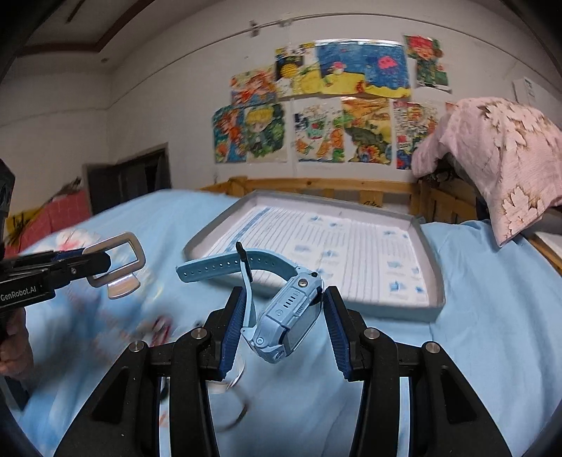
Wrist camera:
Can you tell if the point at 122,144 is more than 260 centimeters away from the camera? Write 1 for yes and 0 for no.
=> 0
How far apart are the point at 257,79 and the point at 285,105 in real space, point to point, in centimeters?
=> approx 26.2 centimeters
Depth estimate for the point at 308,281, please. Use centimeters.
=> The camera is 10.5 centimeters from the point at 308,281.
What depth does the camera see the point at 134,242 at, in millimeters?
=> 149 millimeters.
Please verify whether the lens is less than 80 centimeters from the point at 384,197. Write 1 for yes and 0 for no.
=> 0
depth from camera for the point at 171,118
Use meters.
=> Close to 1.301 meters.
